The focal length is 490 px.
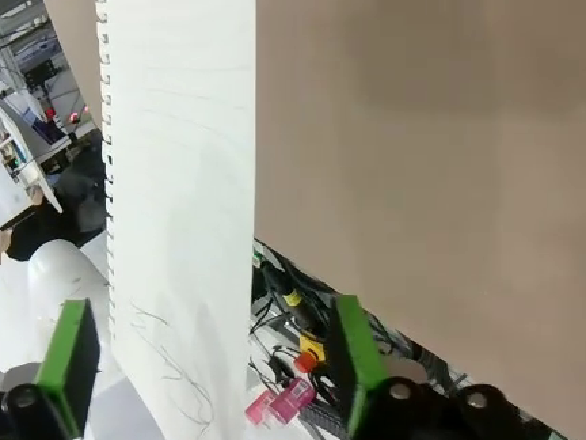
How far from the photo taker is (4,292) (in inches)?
88.21

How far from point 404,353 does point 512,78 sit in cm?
63.4

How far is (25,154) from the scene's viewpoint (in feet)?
6.949

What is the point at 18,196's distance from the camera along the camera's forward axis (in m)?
2.258

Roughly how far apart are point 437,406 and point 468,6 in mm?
201

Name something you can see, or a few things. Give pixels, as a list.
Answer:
- paper [179,135]

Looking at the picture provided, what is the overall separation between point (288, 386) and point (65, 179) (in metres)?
2.054

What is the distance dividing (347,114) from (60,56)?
7.470 ft

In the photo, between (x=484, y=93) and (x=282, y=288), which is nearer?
(x=484, y=93)

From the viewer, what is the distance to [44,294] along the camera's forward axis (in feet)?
2.356

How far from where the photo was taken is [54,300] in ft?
2.325

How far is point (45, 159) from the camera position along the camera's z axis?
7.596ft

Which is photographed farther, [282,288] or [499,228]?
[282,288]

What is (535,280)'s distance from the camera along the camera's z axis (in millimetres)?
306

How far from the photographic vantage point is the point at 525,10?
20.2 cm

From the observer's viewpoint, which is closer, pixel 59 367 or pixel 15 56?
pixel 59 367

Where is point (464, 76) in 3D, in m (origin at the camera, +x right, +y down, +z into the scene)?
(0.096, -0.078, 0.253)

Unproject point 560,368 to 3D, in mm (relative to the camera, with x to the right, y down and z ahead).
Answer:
(210, 116, 333)
